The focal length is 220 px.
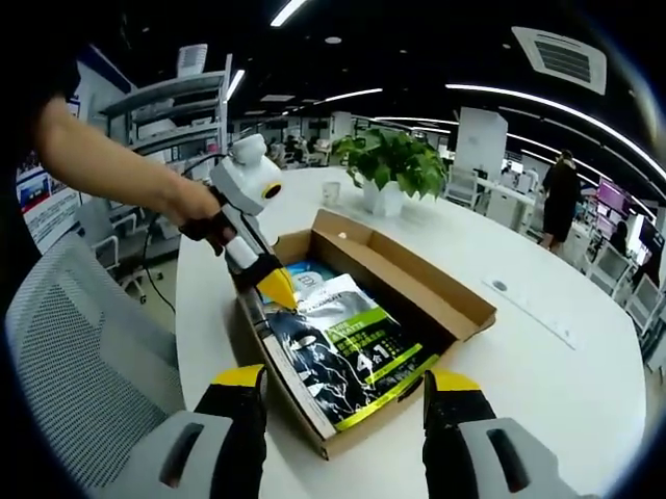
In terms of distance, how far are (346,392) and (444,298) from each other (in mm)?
254

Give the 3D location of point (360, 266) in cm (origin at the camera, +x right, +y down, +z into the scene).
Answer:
(2.4, 0.0, 28.7)

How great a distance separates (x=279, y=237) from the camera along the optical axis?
343 millimetres

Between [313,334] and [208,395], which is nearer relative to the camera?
[208,395]

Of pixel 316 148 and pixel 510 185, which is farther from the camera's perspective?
pixel 316 148

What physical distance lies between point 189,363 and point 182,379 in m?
0.028

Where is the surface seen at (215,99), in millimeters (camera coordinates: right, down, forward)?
(-1792, -2380, 2053)

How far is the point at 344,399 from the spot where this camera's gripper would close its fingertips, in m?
0.057

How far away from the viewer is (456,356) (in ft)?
0.861

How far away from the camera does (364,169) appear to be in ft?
2.050

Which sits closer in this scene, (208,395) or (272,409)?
(208,395)

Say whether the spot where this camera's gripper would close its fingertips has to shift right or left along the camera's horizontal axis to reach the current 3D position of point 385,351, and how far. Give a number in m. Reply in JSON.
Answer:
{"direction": "right", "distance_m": 0.029}

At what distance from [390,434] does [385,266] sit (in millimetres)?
278

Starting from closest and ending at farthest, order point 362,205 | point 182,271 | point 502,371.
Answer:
point 502,371, point 182,271, point 362,205

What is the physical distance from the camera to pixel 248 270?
20.8 centimetres

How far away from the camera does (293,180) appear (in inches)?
47.72

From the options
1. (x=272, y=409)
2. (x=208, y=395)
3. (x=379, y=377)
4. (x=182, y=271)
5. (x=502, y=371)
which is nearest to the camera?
(x=208, y=395)

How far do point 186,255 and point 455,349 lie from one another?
57.4 cm

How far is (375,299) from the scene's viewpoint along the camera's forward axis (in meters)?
0.259

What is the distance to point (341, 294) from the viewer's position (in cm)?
26.0

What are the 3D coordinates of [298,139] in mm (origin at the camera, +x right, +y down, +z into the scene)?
(-1274, -3681, 5546)

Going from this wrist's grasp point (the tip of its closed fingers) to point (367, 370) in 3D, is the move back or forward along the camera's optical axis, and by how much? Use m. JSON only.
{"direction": "forward", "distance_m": 0.047}

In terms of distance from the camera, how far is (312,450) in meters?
0.158

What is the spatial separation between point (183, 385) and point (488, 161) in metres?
6.006

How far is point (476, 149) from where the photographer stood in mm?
4112

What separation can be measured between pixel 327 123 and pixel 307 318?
708.5 cm

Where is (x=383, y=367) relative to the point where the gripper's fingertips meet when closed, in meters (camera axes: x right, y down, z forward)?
(0.025, 0.034, 0.049)
